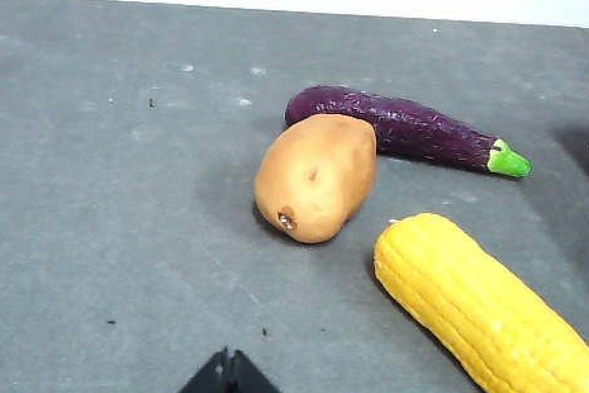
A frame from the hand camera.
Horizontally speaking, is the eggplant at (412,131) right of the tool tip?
Yes

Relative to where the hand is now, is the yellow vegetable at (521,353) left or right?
right

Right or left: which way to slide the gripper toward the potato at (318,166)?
right

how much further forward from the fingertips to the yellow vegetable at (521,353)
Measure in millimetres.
87

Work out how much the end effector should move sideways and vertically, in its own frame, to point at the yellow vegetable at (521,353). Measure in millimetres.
116 to the right / 46 down

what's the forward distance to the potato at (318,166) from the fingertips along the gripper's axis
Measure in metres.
0.184

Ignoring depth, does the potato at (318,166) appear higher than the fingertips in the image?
Yes

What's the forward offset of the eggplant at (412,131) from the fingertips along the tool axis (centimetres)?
28.6

